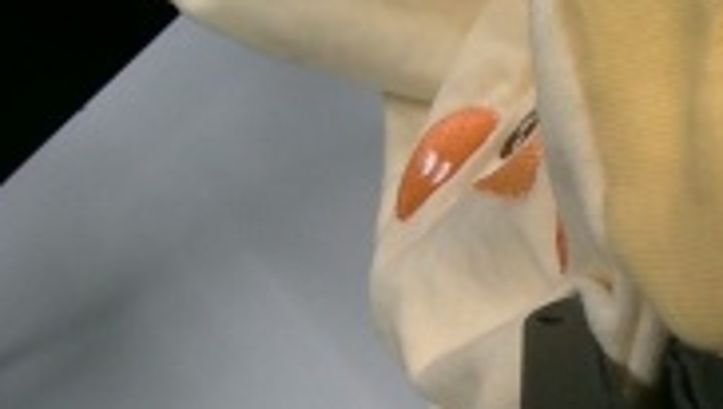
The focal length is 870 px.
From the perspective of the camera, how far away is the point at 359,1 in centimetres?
23.0

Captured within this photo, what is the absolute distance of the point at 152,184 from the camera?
47.0 centimetres

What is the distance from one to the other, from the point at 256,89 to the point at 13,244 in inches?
6.67

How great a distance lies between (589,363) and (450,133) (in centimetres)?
10.6

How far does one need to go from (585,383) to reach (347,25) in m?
0.164

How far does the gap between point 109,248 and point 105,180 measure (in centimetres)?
6.1

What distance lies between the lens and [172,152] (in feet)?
1.573

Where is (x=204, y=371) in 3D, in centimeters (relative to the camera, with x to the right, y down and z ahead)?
(-6.0, 6.6, 35.1)

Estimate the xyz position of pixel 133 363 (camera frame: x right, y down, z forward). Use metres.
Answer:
(-0.094, 0.068, 0.385)

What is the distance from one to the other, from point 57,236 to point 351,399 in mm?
261

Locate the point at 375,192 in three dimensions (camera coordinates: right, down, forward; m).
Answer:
(0.007, -0.004, 0.353)

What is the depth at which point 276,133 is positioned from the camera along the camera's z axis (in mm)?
428

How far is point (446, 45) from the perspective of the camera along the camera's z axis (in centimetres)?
21.3

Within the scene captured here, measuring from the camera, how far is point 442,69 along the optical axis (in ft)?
0.698

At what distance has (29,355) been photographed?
440 mm

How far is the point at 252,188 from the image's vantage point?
412mm

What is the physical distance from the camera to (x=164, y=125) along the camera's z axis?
503 millimetres
